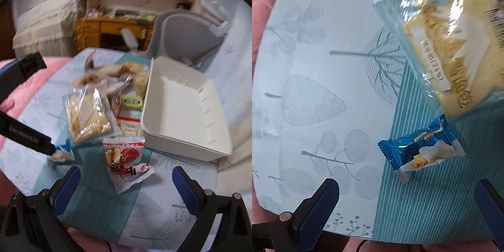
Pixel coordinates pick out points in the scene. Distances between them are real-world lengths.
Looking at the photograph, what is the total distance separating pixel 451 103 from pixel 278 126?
185mm

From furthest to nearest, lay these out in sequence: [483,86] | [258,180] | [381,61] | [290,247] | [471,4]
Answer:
[258,180]
[381,61]
[483,86]
[471,4]
[290,247]

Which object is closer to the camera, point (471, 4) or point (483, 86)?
point (471, 4)

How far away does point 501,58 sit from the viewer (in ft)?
0.37

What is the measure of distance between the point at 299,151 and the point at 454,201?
188 millimetres

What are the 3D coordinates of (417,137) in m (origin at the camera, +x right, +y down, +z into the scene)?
(0.039, 0.011, 0.168)

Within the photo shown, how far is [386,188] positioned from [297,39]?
19.6cm

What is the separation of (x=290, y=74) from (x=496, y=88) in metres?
0.21

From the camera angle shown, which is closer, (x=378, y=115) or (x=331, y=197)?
(x=331, y=197)

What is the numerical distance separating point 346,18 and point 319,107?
0.325 ft

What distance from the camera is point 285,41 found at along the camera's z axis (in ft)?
0.55

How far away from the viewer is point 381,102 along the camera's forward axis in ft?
0.55

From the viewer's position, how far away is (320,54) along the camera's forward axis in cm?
16.7

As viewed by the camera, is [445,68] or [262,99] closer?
[445,68]

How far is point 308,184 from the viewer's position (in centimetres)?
18.6

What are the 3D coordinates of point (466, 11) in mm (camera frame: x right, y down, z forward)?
(65, -92, 101)

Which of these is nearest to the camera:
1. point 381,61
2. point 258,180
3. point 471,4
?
point 471,4

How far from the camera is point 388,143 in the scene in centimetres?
17.2

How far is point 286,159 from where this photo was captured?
0.18 metres

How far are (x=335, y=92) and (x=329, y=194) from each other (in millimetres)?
105

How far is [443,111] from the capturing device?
0.16 m

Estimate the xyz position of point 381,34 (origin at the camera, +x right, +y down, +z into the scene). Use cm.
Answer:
(0.0, -9.3, 15.9)

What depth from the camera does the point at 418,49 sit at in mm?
129
